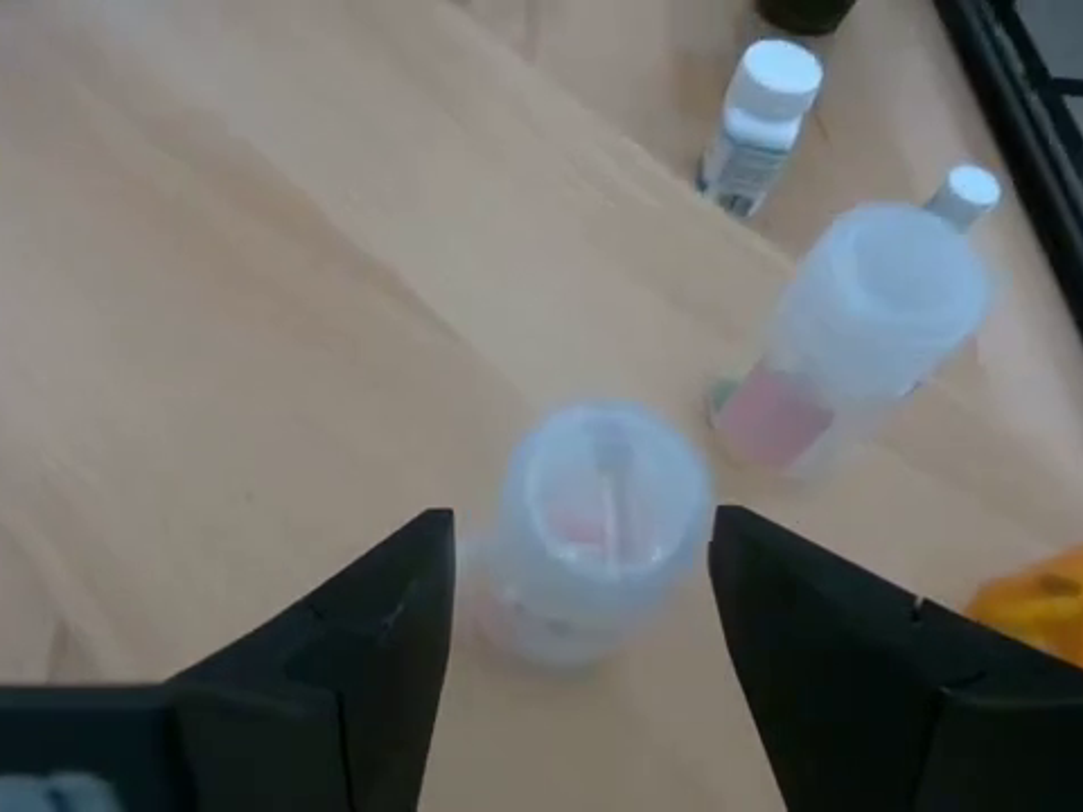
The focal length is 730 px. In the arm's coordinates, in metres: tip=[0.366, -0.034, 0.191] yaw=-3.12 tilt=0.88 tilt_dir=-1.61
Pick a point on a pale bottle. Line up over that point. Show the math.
Pale bottle: pixel (590, 531)
Where the gripper would land: (581, 533)
Error right in the image ≈ 0.000 m
Error up in the image ≈ -0.003 m
Image right, in the arm's axes = (cos(yaw), sin(yaw)) = (cos(-3.12), sin(-3.12)) = (-1.000, -0.022)
Image up, in the arm's axes = (-sin(yaw), cos(yaw)) = (0.022, -1.000)
Move = error right × image right + error up × image up = 0.000 × (-1.000, -0.022) + (-0.003) × (0.022, -1.000) = (0.000, 0.003) m
Target = tip + move = (0.366, -0.034) + (0.000, 0.003) = (0.366, -0.031) m
Length of the move = √(0.000² + 0.003²) = 0.003 m
Lined up before moving (within 0.02 m)? 0.003 < 0.02, so yes
